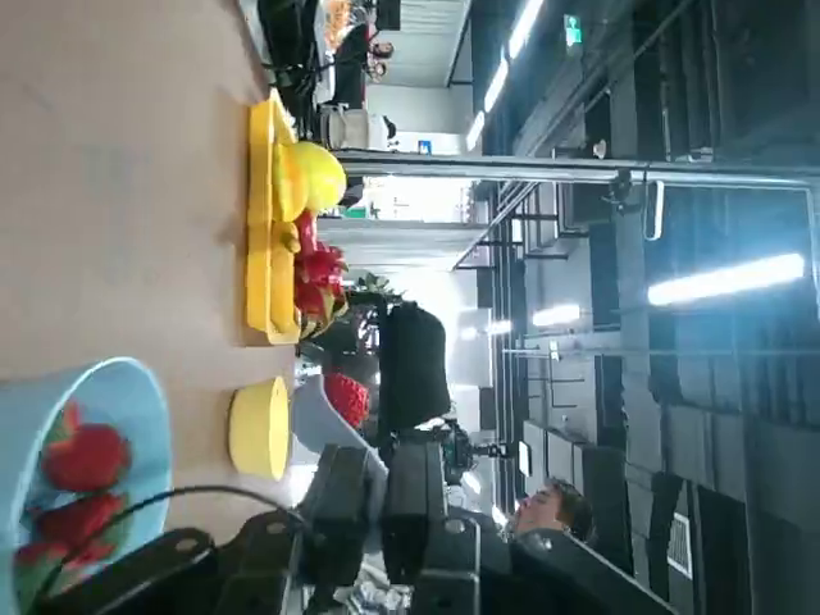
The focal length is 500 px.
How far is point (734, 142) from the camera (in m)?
3.168
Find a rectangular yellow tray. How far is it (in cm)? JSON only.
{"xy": [269, 274], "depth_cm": 66.8}
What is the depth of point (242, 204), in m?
0.599
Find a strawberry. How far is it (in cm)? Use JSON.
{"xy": [86, 464], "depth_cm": 22.6}
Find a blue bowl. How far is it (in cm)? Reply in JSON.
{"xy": [118, 393], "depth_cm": 24.3}
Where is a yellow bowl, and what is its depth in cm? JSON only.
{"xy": [260, 409], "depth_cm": 53.3}
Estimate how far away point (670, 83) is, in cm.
393.5
